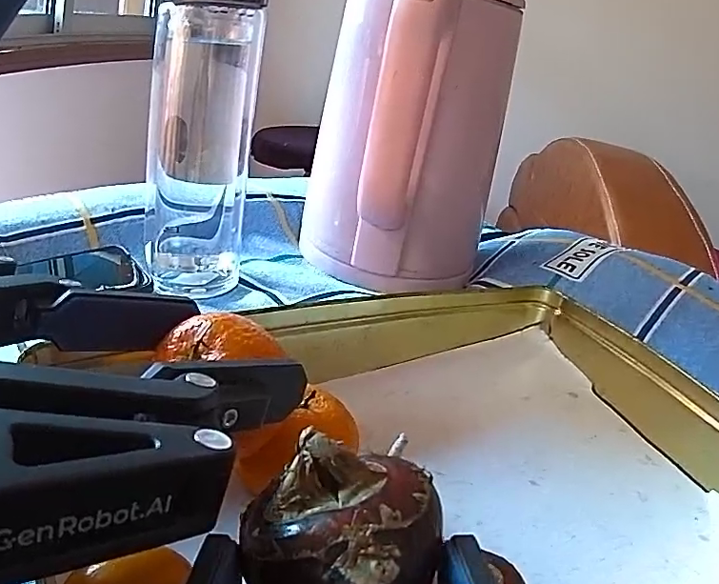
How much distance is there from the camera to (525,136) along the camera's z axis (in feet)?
7.739

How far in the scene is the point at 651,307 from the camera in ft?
1.221

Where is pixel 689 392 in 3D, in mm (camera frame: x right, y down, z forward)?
(169, 44, 261)

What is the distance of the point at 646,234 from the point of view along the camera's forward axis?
116.2 centimetres

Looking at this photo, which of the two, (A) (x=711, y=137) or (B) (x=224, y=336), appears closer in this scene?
(B) (x=224, y=336)

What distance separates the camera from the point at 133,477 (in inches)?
3.26

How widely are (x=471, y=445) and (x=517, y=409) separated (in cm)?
4.4

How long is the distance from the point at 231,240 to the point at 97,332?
20.9cm

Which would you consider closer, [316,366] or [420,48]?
[316,366]

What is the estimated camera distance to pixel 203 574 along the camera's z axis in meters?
0.092

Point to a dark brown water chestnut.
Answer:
[344,539]

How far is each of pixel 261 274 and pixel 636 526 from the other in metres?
0.291

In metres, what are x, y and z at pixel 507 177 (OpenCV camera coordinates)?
(0.627, -0.503, 2.431)

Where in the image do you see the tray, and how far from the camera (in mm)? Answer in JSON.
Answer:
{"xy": [691, 431], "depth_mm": 258}

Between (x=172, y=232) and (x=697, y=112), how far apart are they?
2.486 metres

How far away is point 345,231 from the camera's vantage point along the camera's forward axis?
413mm

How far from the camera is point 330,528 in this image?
10.2 cm

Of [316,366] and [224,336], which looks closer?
[224,336]

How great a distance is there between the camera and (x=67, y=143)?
1.454 meters
